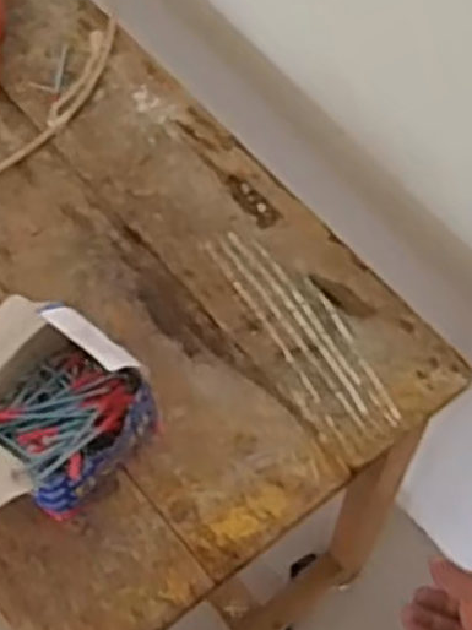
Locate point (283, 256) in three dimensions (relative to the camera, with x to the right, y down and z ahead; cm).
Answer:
(4.4, -5.4, 90.6)

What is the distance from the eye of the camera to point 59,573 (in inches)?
29.89

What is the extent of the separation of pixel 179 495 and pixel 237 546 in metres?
0.06

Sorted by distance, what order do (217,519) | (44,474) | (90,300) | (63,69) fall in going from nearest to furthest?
(44,474), (217,519), (90,300), (63,69)

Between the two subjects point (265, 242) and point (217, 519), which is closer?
point (217, 519)

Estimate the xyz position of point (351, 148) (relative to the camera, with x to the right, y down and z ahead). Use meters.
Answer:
(0.123, -0.176, 1.041)

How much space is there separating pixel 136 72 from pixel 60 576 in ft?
1.72

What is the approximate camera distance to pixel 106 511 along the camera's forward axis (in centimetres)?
78.2

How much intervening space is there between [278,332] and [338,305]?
0.06 metres

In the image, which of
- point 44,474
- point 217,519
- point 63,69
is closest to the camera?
point 44,474

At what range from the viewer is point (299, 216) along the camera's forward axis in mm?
928

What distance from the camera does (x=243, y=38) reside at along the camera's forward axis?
1106 millimetres

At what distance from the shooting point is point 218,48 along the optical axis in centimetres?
116.4

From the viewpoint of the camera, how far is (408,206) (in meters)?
1.01

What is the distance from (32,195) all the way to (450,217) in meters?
0.41

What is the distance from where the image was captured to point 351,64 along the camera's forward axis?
3.209 ft

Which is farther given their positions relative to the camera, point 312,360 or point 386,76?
point 386,76

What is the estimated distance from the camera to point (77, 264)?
0.90m

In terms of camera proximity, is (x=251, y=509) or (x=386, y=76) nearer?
(x=251, y=509)

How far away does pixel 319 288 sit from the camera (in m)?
0.89

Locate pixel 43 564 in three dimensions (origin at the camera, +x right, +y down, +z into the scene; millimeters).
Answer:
(-154, 200, 761)

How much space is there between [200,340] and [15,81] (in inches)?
14.38

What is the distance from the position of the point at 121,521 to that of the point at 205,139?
399 mm
